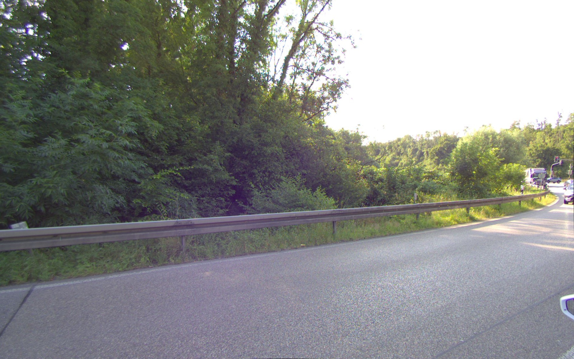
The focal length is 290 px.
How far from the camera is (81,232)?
4894 millimetres

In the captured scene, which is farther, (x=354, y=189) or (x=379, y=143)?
(x=379, y=143)

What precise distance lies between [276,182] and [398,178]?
13.3 meters

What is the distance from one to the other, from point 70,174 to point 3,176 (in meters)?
1.40

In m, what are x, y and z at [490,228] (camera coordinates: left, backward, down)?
(-6.45, -9.43, 1.45)

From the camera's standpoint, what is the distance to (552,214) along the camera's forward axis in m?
13.6

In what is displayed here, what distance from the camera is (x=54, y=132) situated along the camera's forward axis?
21.3ft

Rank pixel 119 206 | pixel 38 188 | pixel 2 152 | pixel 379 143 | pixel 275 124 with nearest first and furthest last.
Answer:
pixel 38 188, pixel 2 152, pixel 119 206, pixel 275 124, pixel 379 143

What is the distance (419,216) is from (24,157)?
11032 millimetres

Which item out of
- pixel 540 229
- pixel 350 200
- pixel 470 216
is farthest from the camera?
pixel 350 200

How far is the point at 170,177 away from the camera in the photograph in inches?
430

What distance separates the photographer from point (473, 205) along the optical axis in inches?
574

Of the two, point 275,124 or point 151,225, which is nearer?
point 151,225

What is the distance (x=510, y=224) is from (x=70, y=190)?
42.0 ft

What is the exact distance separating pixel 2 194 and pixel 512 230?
12.4 meters

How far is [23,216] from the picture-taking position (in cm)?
528

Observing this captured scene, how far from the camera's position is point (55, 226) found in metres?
5.62

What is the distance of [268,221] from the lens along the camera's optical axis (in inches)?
266

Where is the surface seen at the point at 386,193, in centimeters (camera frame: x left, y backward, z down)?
(-728, -2203, 86)

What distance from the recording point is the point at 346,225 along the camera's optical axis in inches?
343

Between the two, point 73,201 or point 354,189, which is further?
point 354,189

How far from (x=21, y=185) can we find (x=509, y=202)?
71.5ft

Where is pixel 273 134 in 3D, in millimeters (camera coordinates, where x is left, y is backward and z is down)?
(796, -15333, -2381)
